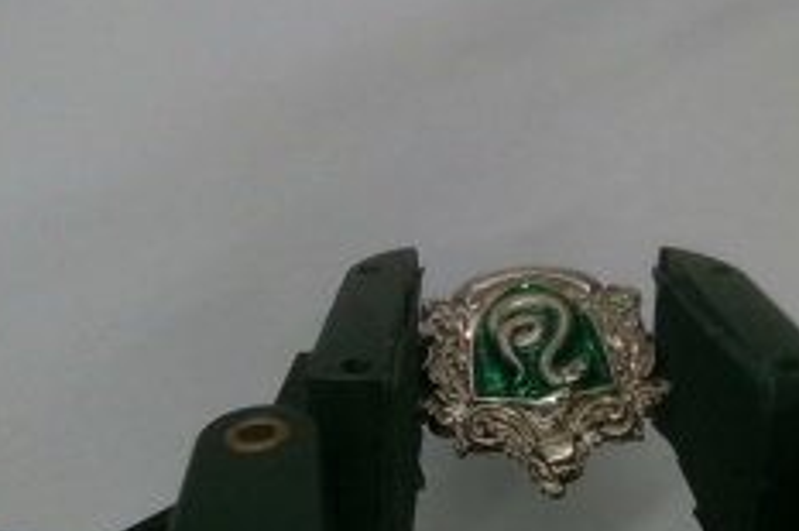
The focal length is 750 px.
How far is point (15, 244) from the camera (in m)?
0.16
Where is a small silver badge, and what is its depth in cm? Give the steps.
Position in the image: (536, 371)
Endpoints: (425, 413), (653, 348)
Apparent size = sqrt((653 - 425)^2 + (413 - 348)^2) = 237 px
Actual size: about 2.8 cm
Depth = focal length * actual size / apparent size = 750 * 2.8 / 237 = 8.9 cm
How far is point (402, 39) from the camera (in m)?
0.18
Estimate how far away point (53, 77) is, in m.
0.18
